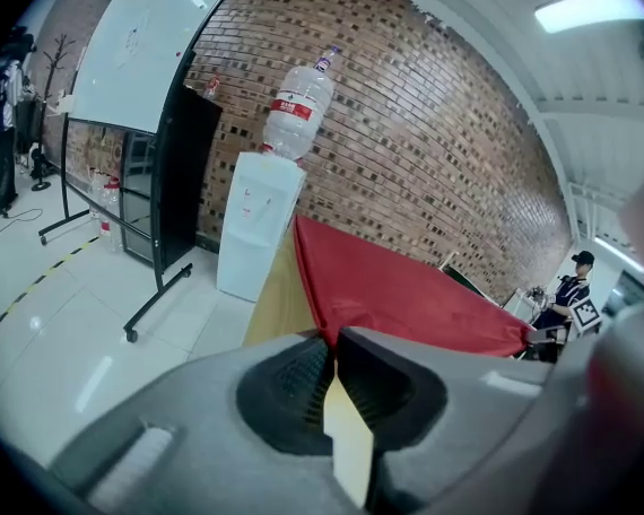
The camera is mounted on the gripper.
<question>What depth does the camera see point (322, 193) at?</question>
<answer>44 inches</answer>
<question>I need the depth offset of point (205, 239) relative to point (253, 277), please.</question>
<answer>11 inches</answer>
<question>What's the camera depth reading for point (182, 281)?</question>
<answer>38 inches</answer>
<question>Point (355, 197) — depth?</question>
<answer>44 inches</answer>
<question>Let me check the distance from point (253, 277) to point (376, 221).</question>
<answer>37 inches</answer>
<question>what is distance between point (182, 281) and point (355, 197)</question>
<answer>51 inches</answer>
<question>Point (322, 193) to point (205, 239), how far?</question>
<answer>40 inches</answer>
